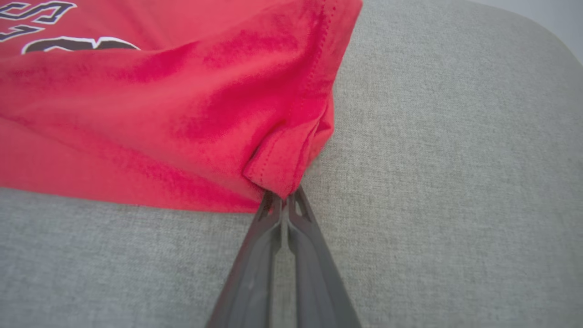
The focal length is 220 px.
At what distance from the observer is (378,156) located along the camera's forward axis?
122 mm

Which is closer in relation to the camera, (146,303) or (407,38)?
(146,303)

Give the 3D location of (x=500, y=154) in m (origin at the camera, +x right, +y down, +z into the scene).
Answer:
(0.129, -0.005, 0.133)

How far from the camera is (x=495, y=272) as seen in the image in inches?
4.07

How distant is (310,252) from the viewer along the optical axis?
65mm

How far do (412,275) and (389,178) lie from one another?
0.152ft

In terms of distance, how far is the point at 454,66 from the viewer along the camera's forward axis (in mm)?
167

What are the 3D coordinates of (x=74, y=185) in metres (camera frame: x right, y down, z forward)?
(-0.101, 0.010, 0.100)

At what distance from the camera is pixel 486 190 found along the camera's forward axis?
0.12m

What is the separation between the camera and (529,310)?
9.8 cm

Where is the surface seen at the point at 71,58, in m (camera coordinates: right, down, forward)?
(-0.116, -0.055, 0.112)

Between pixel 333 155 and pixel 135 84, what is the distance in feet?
0.36

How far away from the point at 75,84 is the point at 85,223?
0.243 feet

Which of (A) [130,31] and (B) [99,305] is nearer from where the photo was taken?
(B) [99,305]

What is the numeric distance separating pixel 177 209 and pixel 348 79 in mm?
125

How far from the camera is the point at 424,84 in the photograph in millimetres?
152

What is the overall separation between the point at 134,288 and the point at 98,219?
35 millimetres

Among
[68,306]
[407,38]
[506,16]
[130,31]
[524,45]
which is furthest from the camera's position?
[506,16]

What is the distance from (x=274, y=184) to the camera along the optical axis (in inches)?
3.59

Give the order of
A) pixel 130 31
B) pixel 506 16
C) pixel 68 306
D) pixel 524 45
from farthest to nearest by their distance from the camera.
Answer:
pixel 506 16, pixel 524 45, pixel 130 31, pixel 68 306

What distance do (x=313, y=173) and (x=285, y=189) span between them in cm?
2.8

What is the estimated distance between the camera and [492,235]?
0.363ft

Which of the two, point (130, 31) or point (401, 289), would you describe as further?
point (130, 31)
